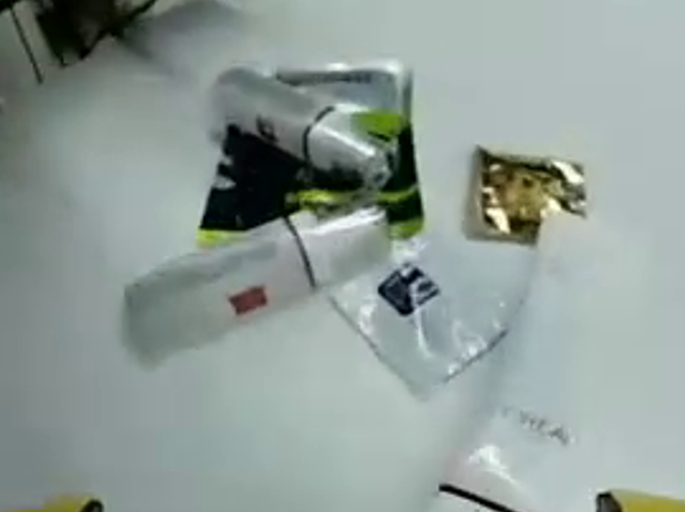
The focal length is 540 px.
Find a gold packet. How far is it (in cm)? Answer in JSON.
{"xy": [518, 191], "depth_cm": 27.4}
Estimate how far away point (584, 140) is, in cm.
29.7
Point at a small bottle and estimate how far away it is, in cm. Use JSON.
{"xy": [219, 290], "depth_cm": 22.7}
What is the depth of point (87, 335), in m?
0.250
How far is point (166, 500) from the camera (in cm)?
19.8
